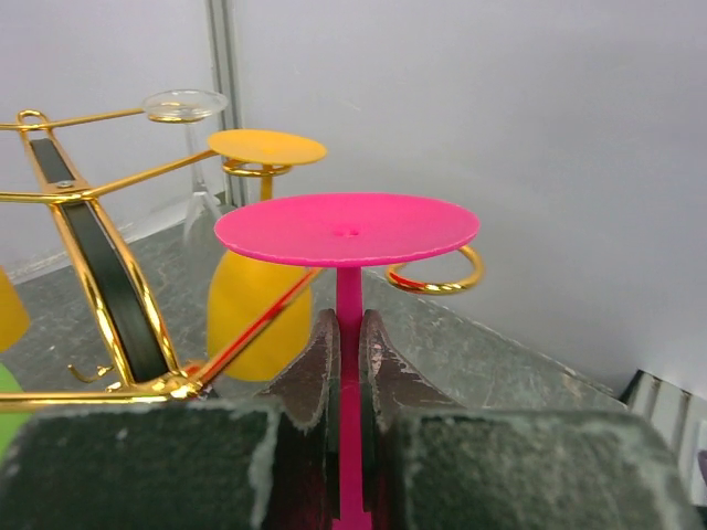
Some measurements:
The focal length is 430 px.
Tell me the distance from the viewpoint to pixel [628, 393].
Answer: about 52 centimeters
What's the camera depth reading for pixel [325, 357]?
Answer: about 10 centimeters
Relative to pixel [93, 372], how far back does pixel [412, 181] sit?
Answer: about 14 centimeters
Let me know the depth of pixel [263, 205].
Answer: about 15 centimeters
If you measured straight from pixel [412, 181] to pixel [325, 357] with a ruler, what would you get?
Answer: about 52 centimeters
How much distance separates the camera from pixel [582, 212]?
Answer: about 48 centimeters
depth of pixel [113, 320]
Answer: about 14 centimeters
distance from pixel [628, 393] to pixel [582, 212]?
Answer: about 23 centimeters
